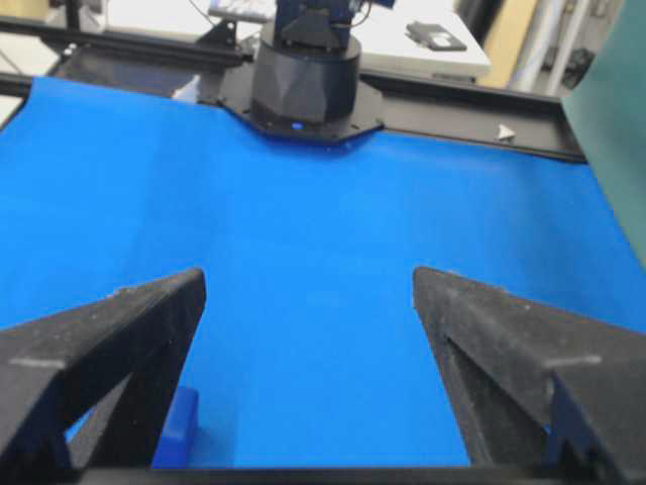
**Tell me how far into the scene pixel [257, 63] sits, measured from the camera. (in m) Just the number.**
0.750

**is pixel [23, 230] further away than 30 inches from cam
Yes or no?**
No.

